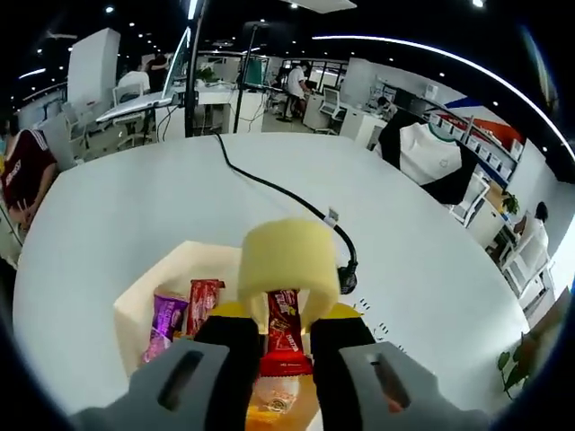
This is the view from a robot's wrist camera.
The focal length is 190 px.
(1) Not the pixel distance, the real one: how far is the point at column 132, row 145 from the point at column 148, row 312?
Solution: 2.9 m
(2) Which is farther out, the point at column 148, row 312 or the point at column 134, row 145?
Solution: The point at column 134, row 145
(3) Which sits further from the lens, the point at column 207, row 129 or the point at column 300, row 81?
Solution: The point at column 300, row 81
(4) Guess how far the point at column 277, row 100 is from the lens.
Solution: 3.9 m
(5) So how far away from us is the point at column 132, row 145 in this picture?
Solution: 1.9 m
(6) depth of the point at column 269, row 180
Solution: 0.4 m
